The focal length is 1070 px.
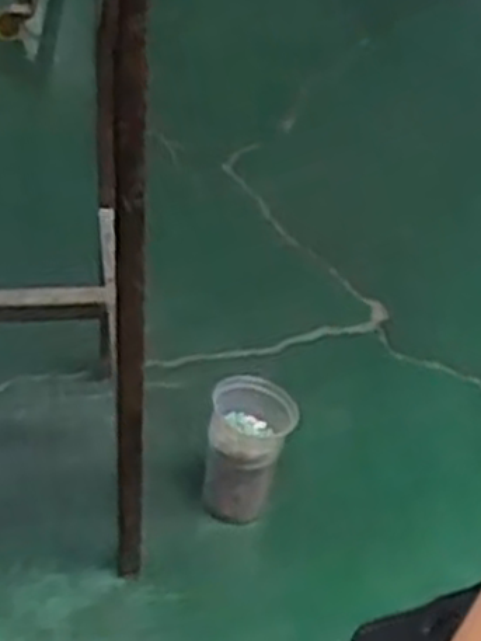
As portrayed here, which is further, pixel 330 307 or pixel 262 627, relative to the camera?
pixel 330 307

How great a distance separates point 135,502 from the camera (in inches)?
54.26

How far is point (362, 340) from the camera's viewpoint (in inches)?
70.88

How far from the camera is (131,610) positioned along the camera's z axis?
4.430 feet

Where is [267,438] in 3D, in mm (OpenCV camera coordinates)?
(36, 157, 1423)

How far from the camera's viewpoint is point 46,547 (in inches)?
57.55

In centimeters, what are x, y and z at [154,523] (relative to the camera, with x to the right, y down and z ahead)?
(-11.7, 27.9, 145.2)

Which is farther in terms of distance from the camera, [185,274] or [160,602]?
[185,274]

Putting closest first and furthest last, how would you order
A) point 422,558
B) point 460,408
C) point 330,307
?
1. point 422,558
2. point 460,408
3. point 330,307

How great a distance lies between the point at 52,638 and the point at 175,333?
62.4 cm

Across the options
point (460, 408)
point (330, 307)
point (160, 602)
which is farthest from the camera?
point (330, 307)

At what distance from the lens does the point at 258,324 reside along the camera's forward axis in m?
1.894

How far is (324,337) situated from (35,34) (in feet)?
3.401

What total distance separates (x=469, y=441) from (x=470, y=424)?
35mm

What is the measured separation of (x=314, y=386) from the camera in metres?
1.739

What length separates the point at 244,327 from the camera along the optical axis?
1866mm

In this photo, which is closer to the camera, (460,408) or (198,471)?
(198,471)

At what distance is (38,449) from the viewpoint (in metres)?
1.622

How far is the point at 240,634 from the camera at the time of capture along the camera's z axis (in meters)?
1.379

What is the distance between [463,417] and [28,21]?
1.302 metres

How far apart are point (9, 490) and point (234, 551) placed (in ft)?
1.125

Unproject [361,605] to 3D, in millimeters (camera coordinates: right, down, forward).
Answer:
(168, 396, 1462)

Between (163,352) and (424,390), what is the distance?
1.423ft
